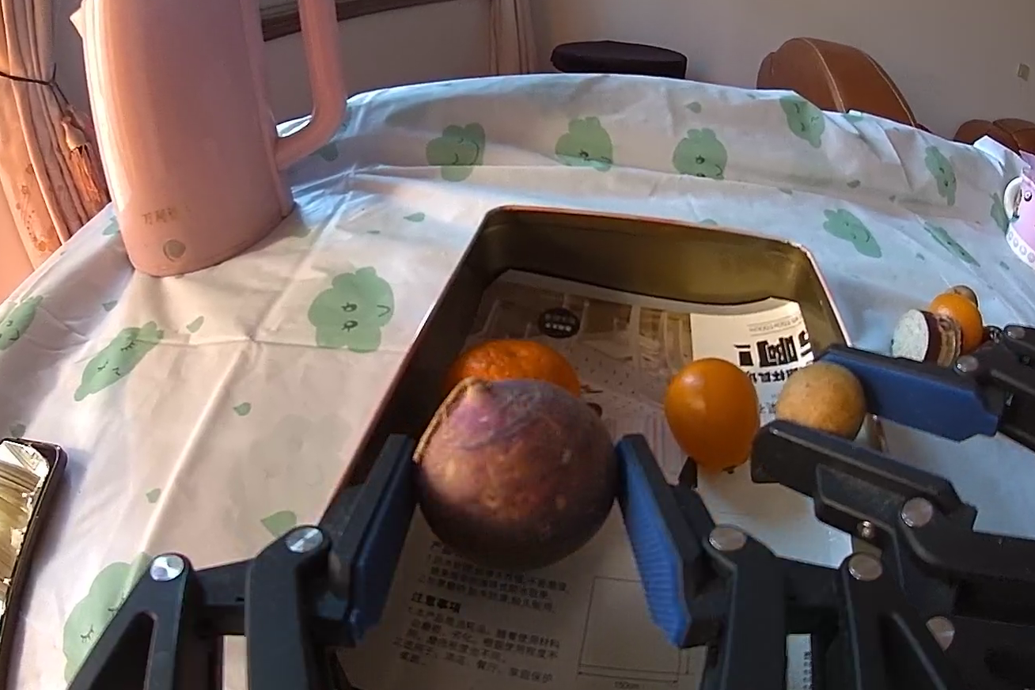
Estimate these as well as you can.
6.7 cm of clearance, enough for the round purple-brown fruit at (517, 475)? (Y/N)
Y.

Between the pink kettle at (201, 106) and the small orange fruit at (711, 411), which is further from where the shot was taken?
The pink kettle.

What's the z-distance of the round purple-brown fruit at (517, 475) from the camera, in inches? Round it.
About 4 in.

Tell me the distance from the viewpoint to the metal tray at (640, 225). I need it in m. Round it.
About 0.21 m.

